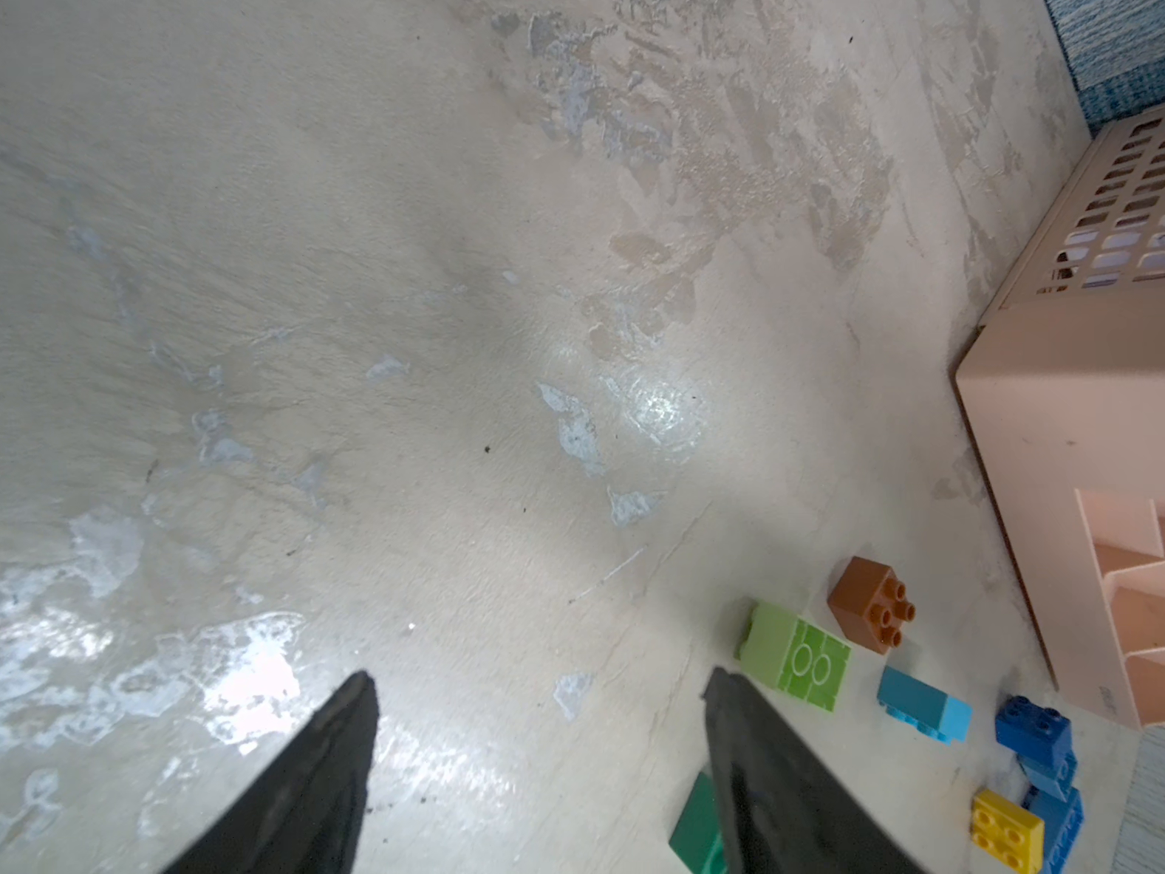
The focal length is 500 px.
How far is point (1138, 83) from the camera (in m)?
0.387
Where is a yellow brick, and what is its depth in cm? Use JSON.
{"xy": [1006, 829], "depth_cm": 33.0}
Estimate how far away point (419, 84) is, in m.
0.150
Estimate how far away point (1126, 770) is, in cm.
49.6
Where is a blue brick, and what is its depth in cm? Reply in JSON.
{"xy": [1030, 731], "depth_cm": 34.1}
